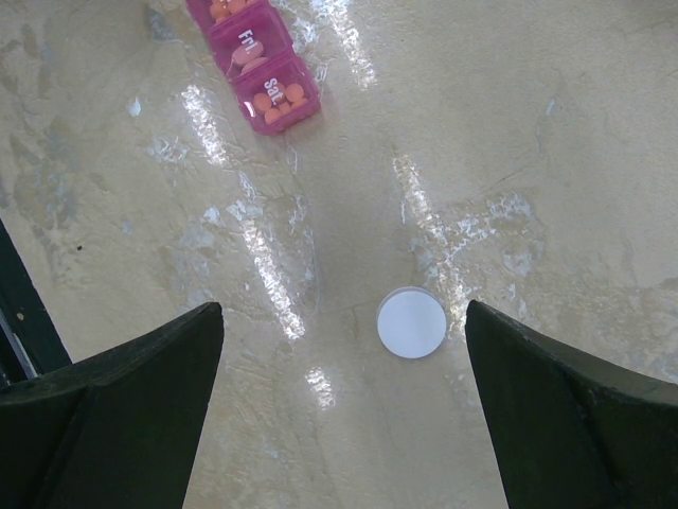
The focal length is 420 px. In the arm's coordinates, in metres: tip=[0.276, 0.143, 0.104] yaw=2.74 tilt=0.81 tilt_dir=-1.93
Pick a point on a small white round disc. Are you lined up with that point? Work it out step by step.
Small white round disc: pixel (410, 315)
Where the gripper would land if it went straight down: (352, 281)
Error right in the image ≈ 0.033 m
Error up in the image ≈ -0.018 m
Image right, in the arm's axes = (cos(yaw), sin(yaw)) = (cos(2.74), sin(2.74)) = (-0.920, 0.391)
Image up, in the arm's axes = (-sin(yaw), cos(yaw)) = (-0.391, -0.920)
Move = error right × image right + error up × image up = 0.033 × (-0.920, 0.391) + (-0.018) × (-0.391, -0.920) = (-0.023, 0.029) m
Goal = tip + move = (0.276, 0.143) + (-0.023, 0.029) = (0.253, 0.172) m
Length of the move = √((-0.023)² + 0.029²) = 0.037 m
Lined up (within 0.02 m)? 0.037 ≥ 0.02, so no
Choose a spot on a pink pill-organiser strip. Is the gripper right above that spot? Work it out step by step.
Pink pill-organiser strip: pixel (250, 42)
Where the gripper would land if it went straight down: (352, 281)
Error right in the image ≈ -0.053 m
Error up in the image ≈ 0.127 m
Image right, in the arm's axes = (cos(yaw), sin(yaw)) = (cos(2.74), sin(2.74)) = (-0.920, 0.391)
Image up, in the arm's axes = (-sin(yaw), cos(yaw)) = (-0.391, -0.920)
Move = error right × image right + error up × image up = -0.053 × (-0.920, 0.391) + 0.127 × (-0.391, -0.920) = (-0.001, -0.138) m
Goal = tip + move = (0.276, 0.143) + (-0.001, -0.138) = (0.275, 0.005) m
Length of the move = √((-0.001)² + (-0.138)²) = 0.138 m
Lined up (within 0.02 m)? 0.138 ≥ 0.02, so no
